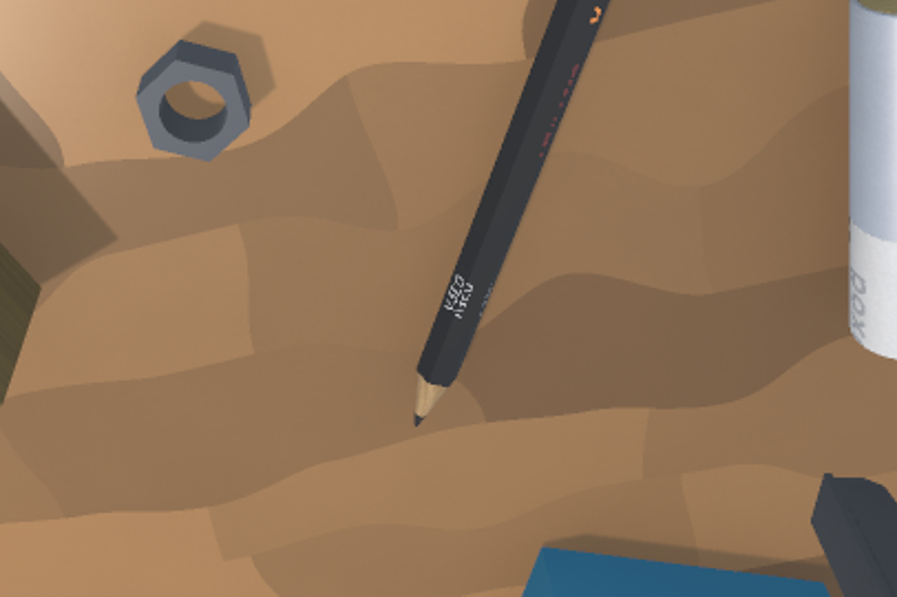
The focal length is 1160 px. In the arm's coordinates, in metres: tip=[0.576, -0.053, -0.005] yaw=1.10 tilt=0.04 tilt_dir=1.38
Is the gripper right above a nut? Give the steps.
Nut: at (191, 129)
Spot straight below the gripper: (328, 113)
Error right in the image ≈ -0.023 m
Error up in the image ≈ -0.001 m
Image right, in the arm's axes = (cos(yaw), sin(yaw)) = (cos(1.10), sin(1.10)) = (0.454, 0.891)
Image up, in the arm's axes = (-sin(yaw), cos(yaw)) = (-0.891, 0.454)
Move = error right × image right + error up × image up = -0.023 × (0.454, 0.891) + (-0.001) × (-0.891, 0.454) = (-0.010, -0.021) m
Goal = tip + move = (0.576, -0.053) + (-0.010, -0.021) = (0.566, -0.074) m
Distance to move = √((-0.010)² + (-0.021)²) = 0.023 m
Lined up (within 0.02 m)? 0.023 ≥ 0.02, so no
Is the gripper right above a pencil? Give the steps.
Pencil: at (549, 87)
Spot straight below the gripper: (328, 113)
Error right in the image ≈ 0.034 m
Error up in the image ≈ 0.007 m
Image right, in the arm's axes = (cos(yaw), sin(yaw)) = (cos(1.10), sin(1.10)) = (0.454, 0.891)
Image up, in the arm's axes = (-sin(yaw), cos(yaw)) = (-0.891, 0.454)
Move = error right × image right + error up × image up = 0.034 × (0.454, 0.891) + 0.007 × (-0.891, 0.454) = (0.009, 0.033) m
Goal = tip + move = (0.576, -0.053) + (0.009, 0.033) = (0.585, -0.020) m
Distance to move = √(0.009² + 0.033²) = 0.034 m
Lined up (within 0.02 m)? 0.034 ≥ 0.02, so no
